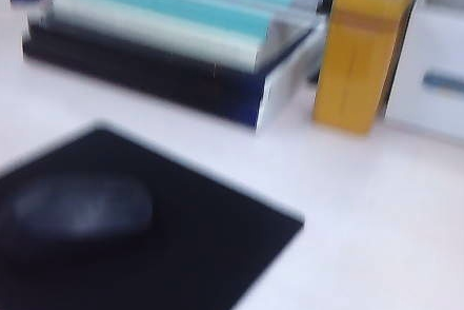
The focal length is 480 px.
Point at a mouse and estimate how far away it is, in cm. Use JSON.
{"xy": [60, 216], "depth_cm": 29.6}
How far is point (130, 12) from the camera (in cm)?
50.1
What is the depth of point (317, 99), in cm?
47.0
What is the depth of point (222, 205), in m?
0.364
